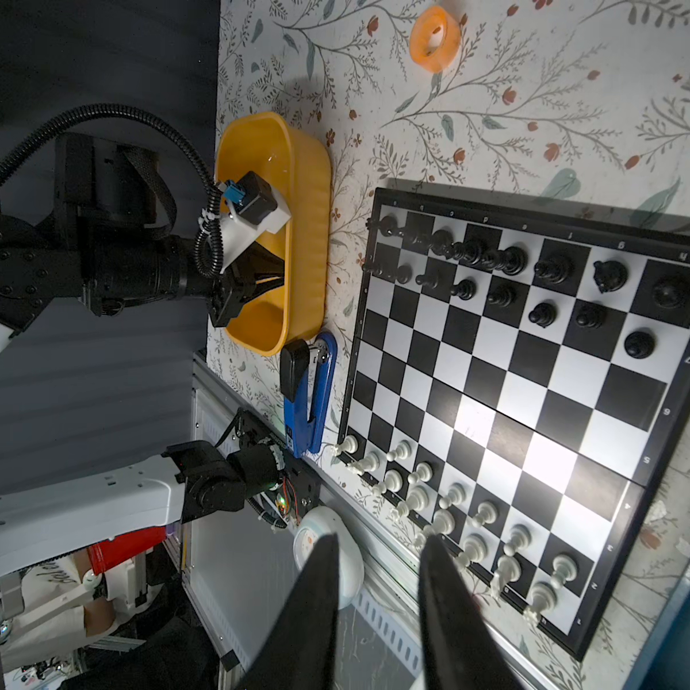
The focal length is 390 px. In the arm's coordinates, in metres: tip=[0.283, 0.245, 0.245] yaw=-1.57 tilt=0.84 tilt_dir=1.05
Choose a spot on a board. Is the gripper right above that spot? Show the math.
Board: at (535, 418)
Where the gripper would land: (606, 396)
Error right in the image ≈ -0.046 m
Error up in the image ≈ -0.023 m
Image right, in the arm's axes = (cos(yaw), sin(yaw)) = (cos(-1.57), sin(-1.57)) = (0.001, -1.000)
Image up, in the arm's axes = (-sin(yaw), cos(yaw)) = (1.000, 0.001)
Move = error right × image right + error up × image up = -0.046 × (0.001, -1.000) + (-0.023) × (1.000, 0.001) = (-0.023, 0.046) m
New position = tip + move = (0.283, 0.245) + (-0.023, 0.046) = (0.260, 0.291) m
Length of the move = √((-0.023)² + 0.046²) = 0.051 m
Lined up (within 0.02 m)? 0.051 ≥ 0.02, so no
